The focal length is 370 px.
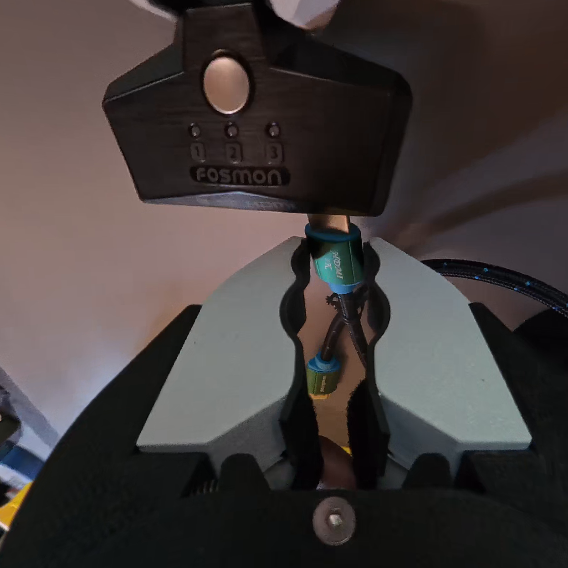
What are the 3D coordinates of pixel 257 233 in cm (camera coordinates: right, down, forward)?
(-1.0, -2.5, 17.8)

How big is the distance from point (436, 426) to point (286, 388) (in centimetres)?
2.9

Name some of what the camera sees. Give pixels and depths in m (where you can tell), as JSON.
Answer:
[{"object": "cable", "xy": [563, 309]}, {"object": "plain pale tabletop", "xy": [19, 162], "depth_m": 0.214}, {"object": "plug", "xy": [334, 259], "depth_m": 0.127}]

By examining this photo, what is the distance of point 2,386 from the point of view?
17.77 inches

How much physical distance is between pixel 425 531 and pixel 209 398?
0.142ft

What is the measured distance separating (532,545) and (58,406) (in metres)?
0.472

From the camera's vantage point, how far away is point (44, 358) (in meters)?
0.362

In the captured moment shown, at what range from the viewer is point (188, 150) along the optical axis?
121 mm

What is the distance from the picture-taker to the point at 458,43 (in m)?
0.101

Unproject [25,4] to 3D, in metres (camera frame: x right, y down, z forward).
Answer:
(-0.097, -0.109, 0.155)

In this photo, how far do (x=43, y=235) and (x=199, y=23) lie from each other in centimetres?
19.3

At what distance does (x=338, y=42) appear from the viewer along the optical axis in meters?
0.115

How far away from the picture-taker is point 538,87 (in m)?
0.098

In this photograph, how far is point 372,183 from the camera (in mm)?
103

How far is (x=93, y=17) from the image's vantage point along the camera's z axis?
0.480 feet

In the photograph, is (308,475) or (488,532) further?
(308,475)
